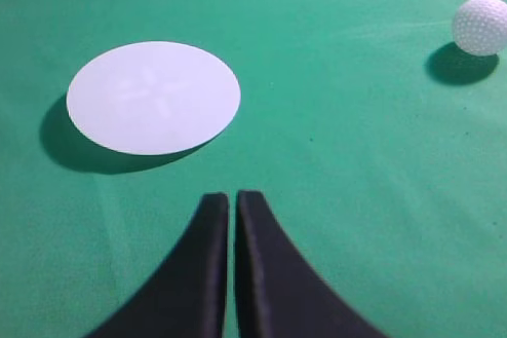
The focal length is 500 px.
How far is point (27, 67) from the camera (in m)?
0.401
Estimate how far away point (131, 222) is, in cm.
27.7
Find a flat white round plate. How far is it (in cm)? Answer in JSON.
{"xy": [153, 98], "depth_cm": 34.6}
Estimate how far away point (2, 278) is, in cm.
25.7
